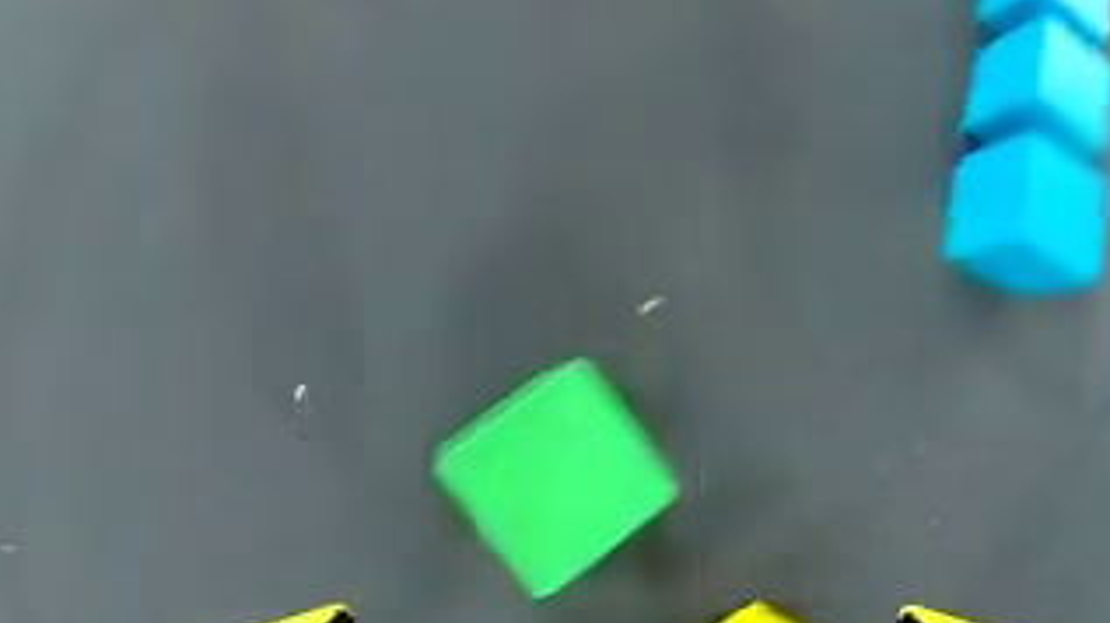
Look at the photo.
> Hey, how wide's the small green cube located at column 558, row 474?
About 3.3 centimeters, judging by the image.
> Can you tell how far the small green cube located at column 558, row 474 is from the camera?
It's about 12.2 centimeters away.
